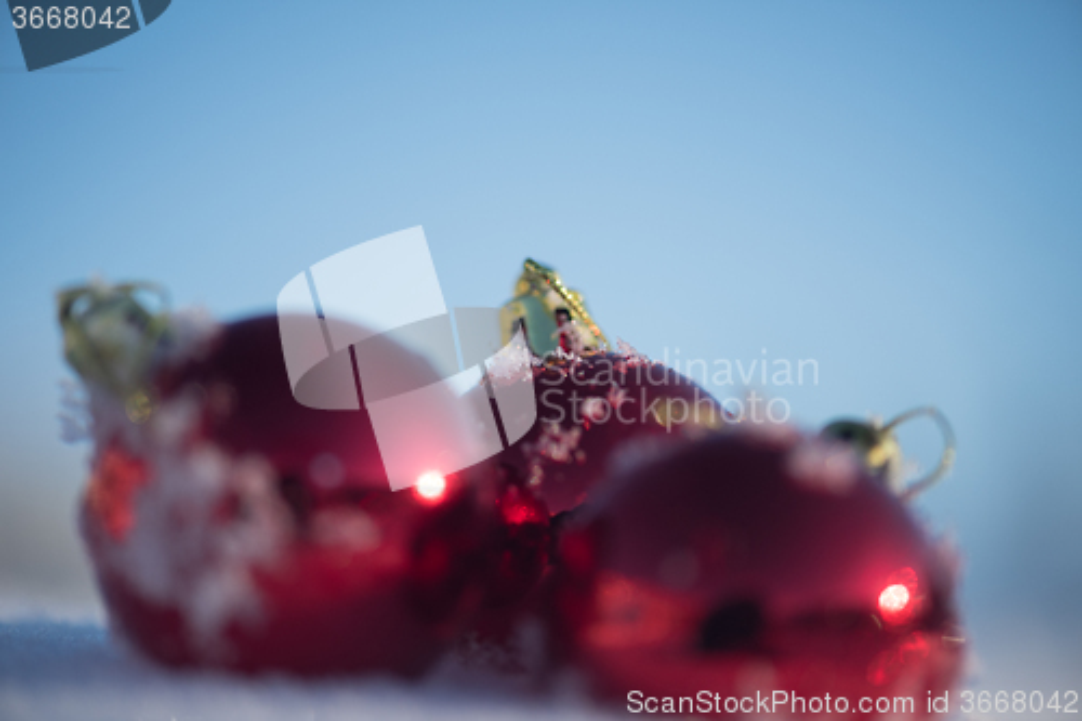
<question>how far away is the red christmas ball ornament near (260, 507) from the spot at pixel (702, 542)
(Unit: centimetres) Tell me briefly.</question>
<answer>Somewhere around 6.1 cm.</answer>
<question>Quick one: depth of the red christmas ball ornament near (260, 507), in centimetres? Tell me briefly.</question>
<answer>About 11.4 cm.</answer>
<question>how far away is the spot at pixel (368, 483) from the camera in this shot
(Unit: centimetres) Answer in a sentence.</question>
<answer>I'd estimate 11.9 cm.</answer>
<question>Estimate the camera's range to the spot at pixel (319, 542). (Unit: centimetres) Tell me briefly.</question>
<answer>Roughly 11.4 cm.</answer>
